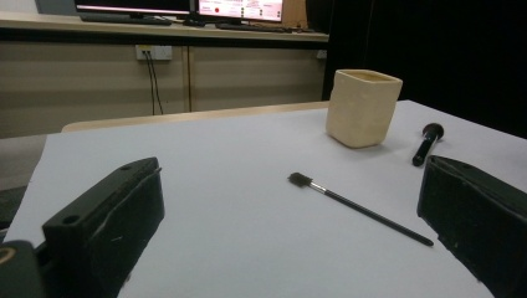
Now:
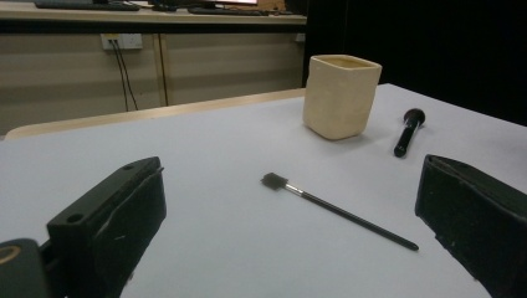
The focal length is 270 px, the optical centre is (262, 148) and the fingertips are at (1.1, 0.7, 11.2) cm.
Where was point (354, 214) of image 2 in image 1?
[374, 212]
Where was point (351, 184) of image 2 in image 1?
[371, 186]
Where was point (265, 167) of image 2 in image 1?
[290, 167]
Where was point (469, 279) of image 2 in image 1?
[473, 280]
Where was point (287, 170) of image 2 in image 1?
[311, 171]
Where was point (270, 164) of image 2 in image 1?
[295, 166]
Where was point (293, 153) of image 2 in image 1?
[317, 157]
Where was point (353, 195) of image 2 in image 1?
[373, 196]
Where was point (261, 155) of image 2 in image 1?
[285, 158]
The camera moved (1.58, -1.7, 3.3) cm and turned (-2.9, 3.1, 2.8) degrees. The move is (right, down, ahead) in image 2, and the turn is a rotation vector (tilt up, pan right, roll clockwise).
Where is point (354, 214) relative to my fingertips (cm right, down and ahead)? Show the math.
In image 1: (374, 212)
Lens distortion: small
With the camera's turn undone = (374, 212) rotated by (2.9, -3.1, -2.8) degrees = (359, 192)
Parallax in y = 192 − 214 = -22 px
Pixels from centre = 192 − 148 = 44 px
Depth = (focal length × move down − pixels from centre × move ahead) ÷ parallax = (270 × (-1.7) − 44 × 3.3) ÷ (-22) = (-459 − 145.2) ÷ (-22) = -604.2 ÷ (-22) = 27.5 cm
Right of the camera = (x − centre x) × depth ÷ focal length = (354 − 262) × 27.5 ÷ 270 = 9.4 cm
Down from the camera = (y − centre y) × depth ÷ focal length = (214 − 148) × 27.5 ÷ 270 = 6.7 cm
From the fingertips = (right, down, depth) − fingertips = (9.4, 6.7, 27.5) − (1.1, 0.7, 11.2) = (8.3, 6.0, 16.3) cm
Between the fingers? no
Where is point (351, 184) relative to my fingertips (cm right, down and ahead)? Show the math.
In image 1: (371, 186)
Lens distortion: small
With the camera's turn undone = (371, 186) rotated by (2.9, -3.1, -2.8) degrees = (355, 167)
Parallax in y = 167 − 184 = -17 px
Pixels from centre = 167 − 148 = 19 px
Depth = (focal length × move down − pixels from centre × move ahead) ÷ parallax = (270 × (-1.7) − 19 × 3.3) ÷ (-17) = (-459 − 62.7) ÷ (-17) = -521.7 ÷ (-17) = 30.7 cm
Right of the camera = (x − centre x) × depth ÷ focal length = (351 − 262) × 30.7 ÷ 270 = 10.1 cm
Down from the camera = (y − centre y) × depth ÷ focal length = (184 − 148) × 30.7 ÷ 270 = 4.1 cm
From the fingertips = (right, down, depth) − fingertips = (10.1, 4.1, 30.7) − (1.1, 0.7, 11.2) = (9.0, 3.4, 19.5) cm
Between the fingers? no
